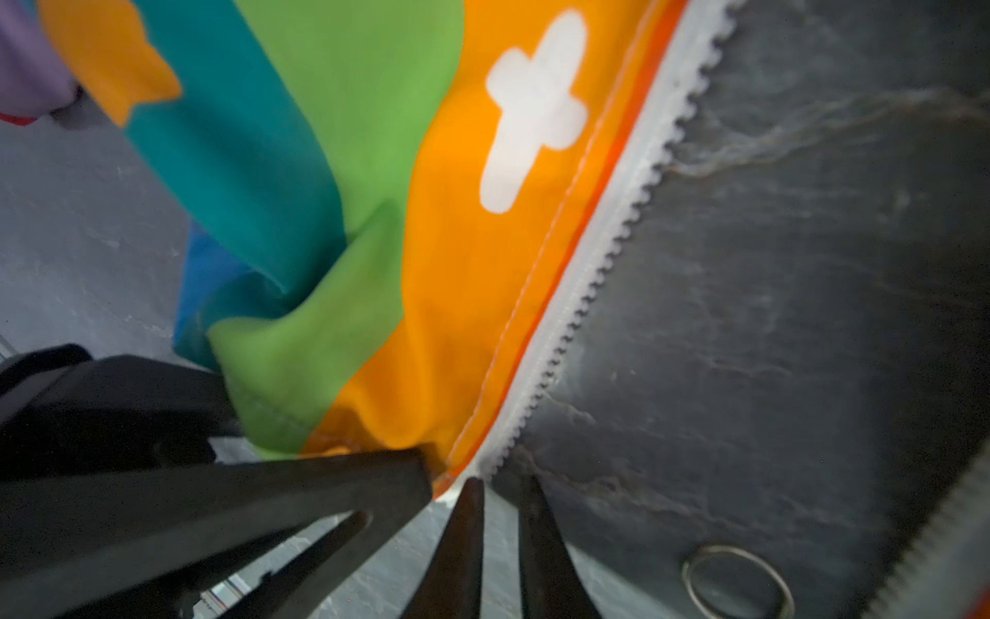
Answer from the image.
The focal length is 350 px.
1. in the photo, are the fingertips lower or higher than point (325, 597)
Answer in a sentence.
The fingertips are higher in the photo.
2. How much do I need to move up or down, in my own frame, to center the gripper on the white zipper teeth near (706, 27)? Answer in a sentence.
That's 3.9 inches up, gripper frame.
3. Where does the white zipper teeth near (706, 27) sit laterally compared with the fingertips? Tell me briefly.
From here, 1.4 inches right.
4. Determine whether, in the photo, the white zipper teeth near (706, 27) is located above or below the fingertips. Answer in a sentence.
The white zipper teeth near (706, 27) appears above the fingertips in the photo.
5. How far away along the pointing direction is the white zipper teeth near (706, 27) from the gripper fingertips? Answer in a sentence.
That'd be 0.3 inches.
